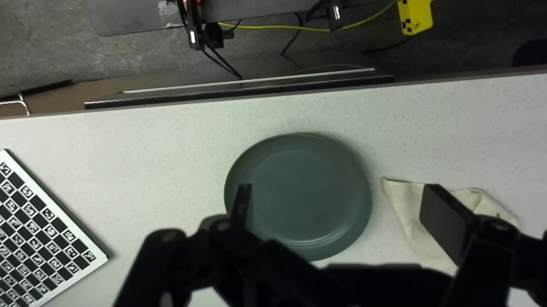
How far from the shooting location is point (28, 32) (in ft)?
4.828

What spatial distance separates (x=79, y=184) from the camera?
640 mm

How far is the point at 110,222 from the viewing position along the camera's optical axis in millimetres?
668

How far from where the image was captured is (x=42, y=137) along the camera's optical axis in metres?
0.605

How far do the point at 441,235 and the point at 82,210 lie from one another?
71.9 centimetres

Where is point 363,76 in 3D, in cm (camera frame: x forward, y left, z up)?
(53.7, -15.4, 13.5)

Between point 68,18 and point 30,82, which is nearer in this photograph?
point 68,18

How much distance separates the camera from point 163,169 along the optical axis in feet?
1.946

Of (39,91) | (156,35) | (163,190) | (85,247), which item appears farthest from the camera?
(156,35)

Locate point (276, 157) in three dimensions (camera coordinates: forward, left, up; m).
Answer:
(0.542, -0.004, -0.004)

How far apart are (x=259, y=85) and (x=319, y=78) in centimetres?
11.2

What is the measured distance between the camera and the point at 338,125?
50.6 centimetres

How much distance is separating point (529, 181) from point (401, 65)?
789 mm

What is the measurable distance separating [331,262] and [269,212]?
165 mm

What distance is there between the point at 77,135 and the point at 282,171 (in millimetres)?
394

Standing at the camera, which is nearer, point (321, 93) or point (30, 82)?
point (321, 93)

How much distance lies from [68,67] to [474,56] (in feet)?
5.795

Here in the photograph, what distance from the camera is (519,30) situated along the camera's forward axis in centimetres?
108.6

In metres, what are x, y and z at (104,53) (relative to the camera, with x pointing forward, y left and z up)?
(1.467, 0.792, 0.476)

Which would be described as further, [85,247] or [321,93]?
[85,247]

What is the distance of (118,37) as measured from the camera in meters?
1.430

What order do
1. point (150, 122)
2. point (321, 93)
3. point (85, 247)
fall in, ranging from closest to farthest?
point (321, 93) < point (150, 122) < point (85, 247)

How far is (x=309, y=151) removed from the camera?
52.7 cm
